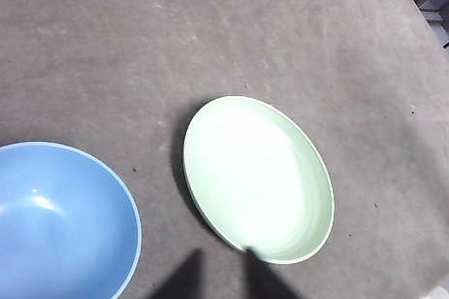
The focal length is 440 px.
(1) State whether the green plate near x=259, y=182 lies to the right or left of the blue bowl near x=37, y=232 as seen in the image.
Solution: Right
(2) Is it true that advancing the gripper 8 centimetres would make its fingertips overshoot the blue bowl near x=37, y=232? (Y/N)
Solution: N
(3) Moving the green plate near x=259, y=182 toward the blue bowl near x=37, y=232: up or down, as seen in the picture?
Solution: Down
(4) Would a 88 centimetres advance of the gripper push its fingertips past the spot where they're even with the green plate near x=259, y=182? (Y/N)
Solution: Y
